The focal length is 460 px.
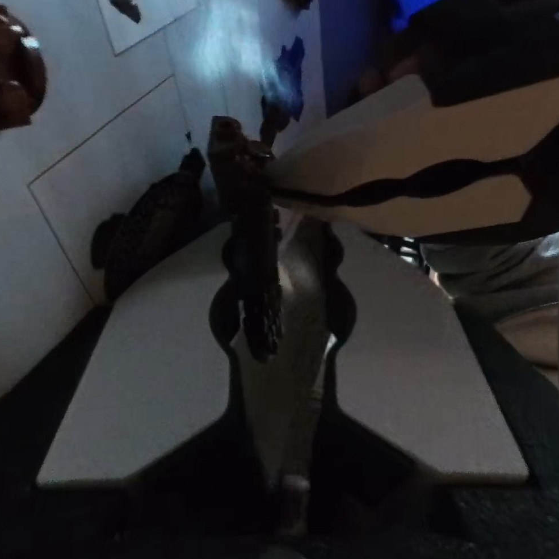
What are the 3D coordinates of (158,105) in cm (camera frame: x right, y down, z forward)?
(-2.8, -4.2, 10.6)

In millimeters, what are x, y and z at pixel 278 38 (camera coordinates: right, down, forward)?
(0, -90, 165)

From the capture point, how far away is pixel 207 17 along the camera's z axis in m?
0.118

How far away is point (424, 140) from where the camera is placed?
0.129 meters

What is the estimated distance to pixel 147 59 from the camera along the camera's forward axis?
9.9 cm

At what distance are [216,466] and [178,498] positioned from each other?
1.0 cm

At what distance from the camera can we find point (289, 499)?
273mm

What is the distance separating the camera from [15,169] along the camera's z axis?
0.074m

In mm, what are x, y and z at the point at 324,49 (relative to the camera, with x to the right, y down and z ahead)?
(22, -113, 216)

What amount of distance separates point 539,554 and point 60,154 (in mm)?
93

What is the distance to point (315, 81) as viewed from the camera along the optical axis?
0.214 m

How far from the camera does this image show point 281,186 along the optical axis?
146mm

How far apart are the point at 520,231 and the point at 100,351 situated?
155 millimetres

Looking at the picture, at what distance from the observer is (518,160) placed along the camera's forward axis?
0.147m

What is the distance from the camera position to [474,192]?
0.151 meters
